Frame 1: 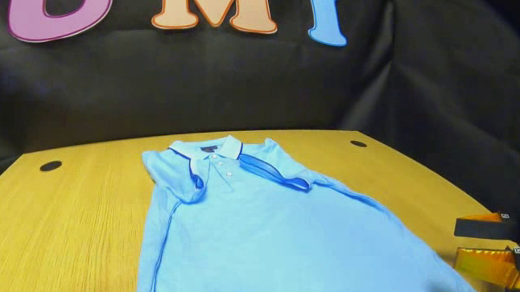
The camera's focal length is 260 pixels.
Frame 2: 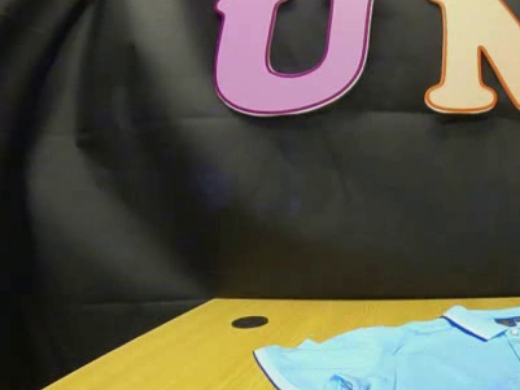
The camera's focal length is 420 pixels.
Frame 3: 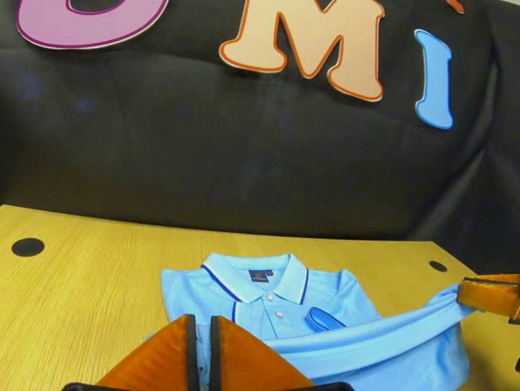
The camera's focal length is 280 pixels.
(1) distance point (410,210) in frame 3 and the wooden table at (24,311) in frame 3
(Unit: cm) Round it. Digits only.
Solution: 77
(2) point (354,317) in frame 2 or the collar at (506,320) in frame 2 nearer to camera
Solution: collar at (506,320) in frame 2
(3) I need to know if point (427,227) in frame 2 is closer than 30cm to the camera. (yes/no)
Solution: no
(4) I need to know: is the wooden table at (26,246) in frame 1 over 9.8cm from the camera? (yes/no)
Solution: yes
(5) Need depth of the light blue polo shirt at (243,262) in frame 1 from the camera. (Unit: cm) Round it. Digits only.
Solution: 25
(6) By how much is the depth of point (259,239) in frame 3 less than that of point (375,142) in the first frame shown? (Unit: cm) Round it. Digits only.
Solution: 28
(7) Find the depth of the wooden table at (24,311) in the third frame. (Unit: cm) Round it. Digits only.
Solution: 19
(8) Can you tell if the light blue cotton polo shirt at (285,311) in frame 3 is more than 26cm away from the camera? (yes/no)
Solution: yes
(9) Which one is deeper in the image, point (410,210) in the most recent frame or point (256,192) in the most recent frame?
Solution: point (410,210) in the most recent frame
